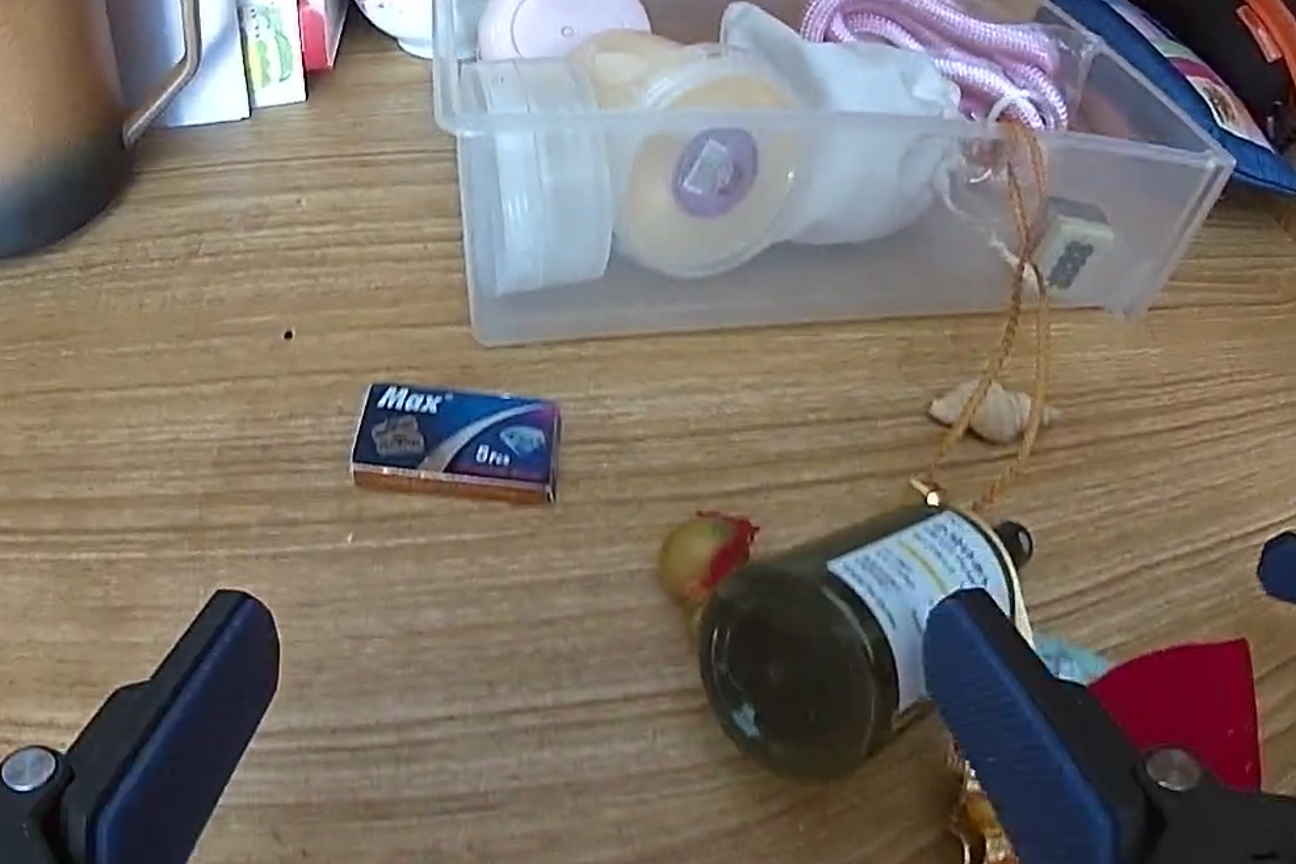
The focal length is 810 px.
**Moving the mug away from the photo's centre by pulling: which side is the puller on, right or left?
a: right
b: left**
b: left

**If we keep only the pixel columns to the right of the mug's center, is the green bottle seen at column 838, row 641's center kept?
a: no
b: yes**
b: yes

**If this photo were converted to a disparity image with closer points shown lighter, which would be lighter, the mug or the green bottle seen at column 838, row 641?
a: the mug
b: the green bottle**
b: the green bottle

